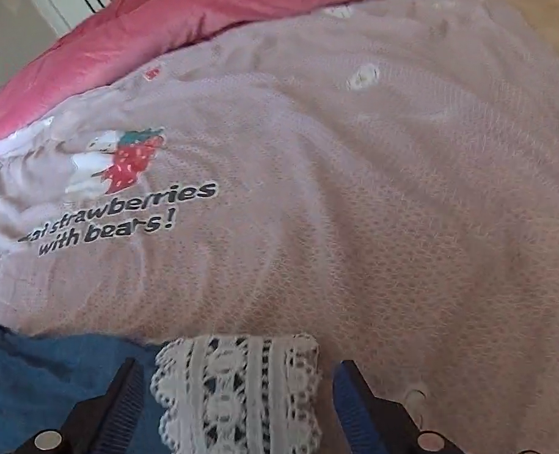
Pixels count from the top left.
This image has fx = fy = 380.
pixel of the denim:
x=47, y=391
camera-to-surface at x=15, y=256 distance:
36.1 cm
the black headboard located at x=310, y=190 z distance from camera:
no black headboard in this image
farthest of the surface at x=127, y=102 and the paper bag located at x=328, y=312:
not in frame
